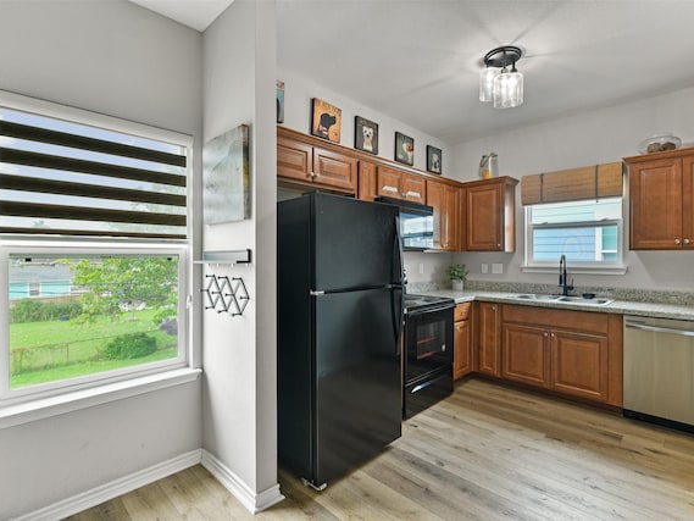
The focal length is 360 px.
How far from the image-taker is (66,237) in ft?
6.22

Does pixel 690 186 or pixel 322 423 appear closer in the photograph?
pixel 322 423

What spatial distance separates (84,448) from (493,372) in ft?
10.8

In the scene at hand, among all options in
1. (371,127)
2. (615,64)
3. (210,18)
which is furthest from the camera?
(371,127)

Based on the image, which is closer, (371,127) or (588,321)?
(588,321)

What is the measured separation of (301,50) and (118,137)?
4.36 feet

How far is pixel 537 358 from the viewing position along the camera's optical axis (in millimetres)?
3305

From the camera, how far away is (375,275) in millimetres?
2354

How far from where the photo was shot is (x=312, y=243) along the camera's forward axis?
2.01 m

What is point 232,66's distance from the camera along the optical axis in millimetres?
2073

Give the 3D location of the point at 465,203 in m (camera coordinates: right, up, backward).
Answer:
(1.37, 0.66, -4.17)

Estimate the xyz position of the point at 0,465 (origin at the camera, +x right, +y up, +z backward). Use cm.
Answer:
(-156, -93, -172)

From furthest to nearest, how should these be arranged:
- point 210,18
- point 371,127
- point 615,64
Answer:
point 371,127, point 615,64, point 210,18

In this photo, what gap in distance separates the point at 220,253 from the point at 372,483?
5.21 feet

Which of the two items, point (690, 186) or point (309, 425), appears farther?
point (690, 186)

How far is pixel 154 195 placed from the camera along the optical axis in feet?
7.11

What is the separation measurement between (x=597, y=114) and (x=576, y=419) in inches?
112

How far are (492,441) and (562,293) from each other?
5.97 ft

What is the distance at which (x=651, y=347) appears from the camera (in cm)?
270

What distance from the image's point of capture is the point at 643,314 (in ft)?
8.94

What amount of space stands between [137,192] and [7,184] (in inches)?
20.7

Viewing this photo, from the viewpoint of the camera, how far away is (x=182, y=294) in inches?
92.9

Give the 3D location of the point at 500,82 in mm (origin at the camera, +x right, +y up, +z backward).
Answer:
(1063, 1228, -2474)
